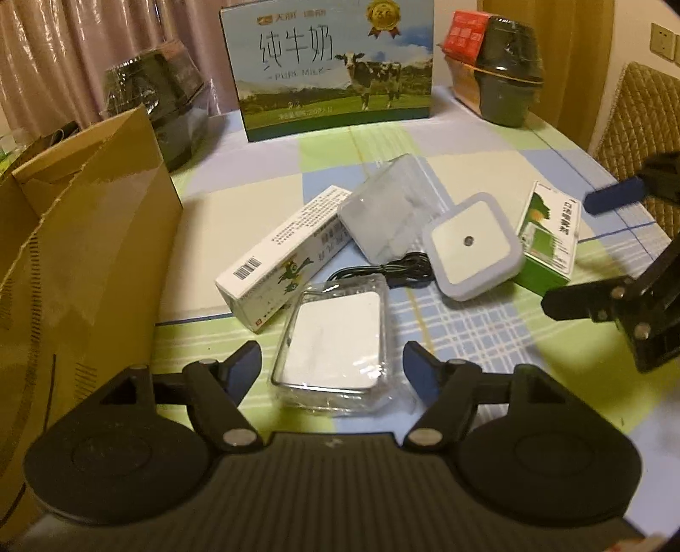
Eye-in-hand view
I'm trying to figure out if the surface at (490,244) or the surface at (304,398) is closer to the camera. Which? -> the surface at (304,398)
Estimate the distance between the camera and the surface at (369,58). -> 13.7 in
distance from camera to the surface at (331,22)? -> 11.9 in
Along the viewing direction, how far away is the surface at (390,438)? -> 2.4 in
In this picture, how far from the camera is the surface at (74,339)? -> 4.7 in
How far is the surface at (390,438) to the surface at (74,339)? -> 6.2 in
